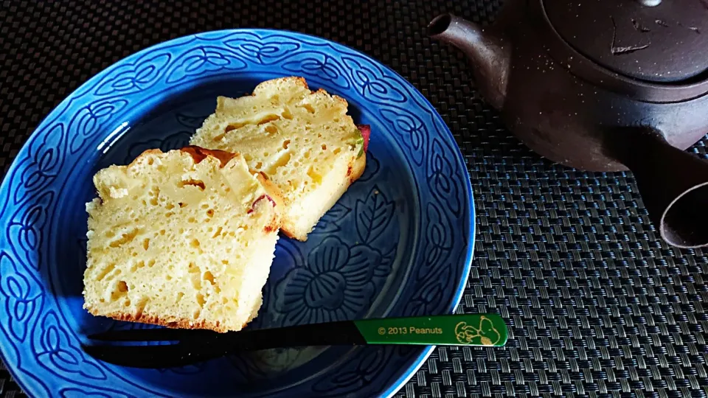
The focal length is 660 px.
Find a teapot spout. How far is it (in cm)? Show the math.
Location: (478, 53)
Edges: (445, 14), (506, 93)
Span in the image = sqrt((506 - 445)**2 + (93 - 14)**2) = 100 px
True span ~ 3.5 cm
Distance = focal length * true span / span in the image = 660 * 3.5 / 100 = 23.1 cm
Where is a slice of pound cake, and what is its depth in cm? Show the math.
Location: (181, 239)
Edges: (86, 269), (281, 207)
Span in the image = sqrt((281 - 86)**2 + (269 - 207)**2) = 205 px
True span ~ 6.9 cm
Distance = focal length * true span / span in the image = 660 * 6.9 / 205 = 22.2 cm
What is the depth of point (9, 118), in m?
0.275
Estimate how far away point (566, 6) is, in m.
0.217
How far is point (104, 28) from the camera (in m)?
0.302
